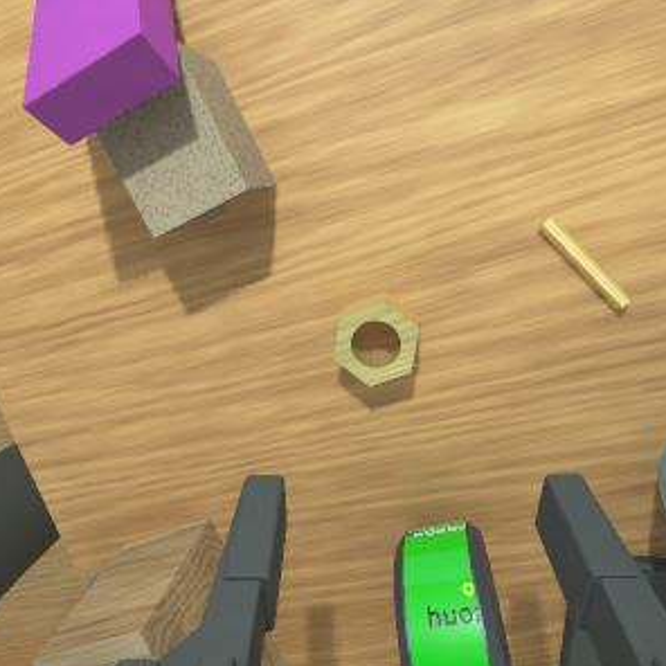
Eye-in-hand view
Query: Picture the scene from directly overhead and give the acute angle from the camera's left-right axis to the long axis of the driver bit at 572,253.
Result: 43°.
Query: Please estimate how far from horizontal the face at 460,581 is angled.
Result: 70°.
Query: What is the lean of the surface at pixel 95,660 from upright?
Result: 90°.
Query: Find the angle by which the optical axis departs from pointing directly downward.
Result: 19°.
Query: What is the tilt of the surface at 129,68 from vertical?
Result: 42°.
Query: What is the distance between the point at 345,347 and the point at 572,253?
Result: 0.10 meters.
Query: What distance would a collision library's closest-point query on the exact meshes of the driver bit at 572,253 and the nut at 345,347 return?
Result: 0.06 meters.
